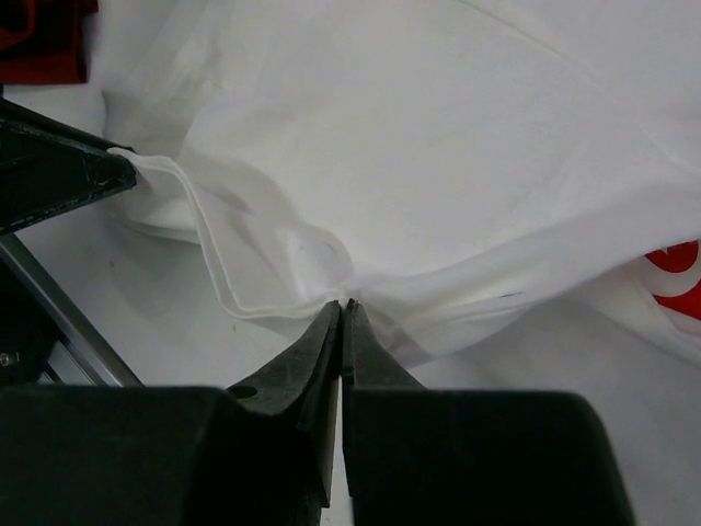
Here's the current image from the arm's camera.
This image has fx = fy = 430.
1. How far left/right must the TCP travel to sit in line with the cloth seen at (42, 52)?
left by 19.8 cm
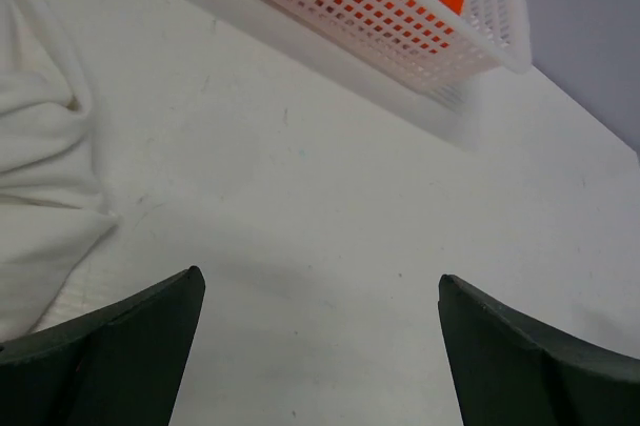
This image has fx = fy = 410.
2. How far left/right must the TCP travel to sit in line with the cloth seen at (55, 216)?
left by 14.3 cm
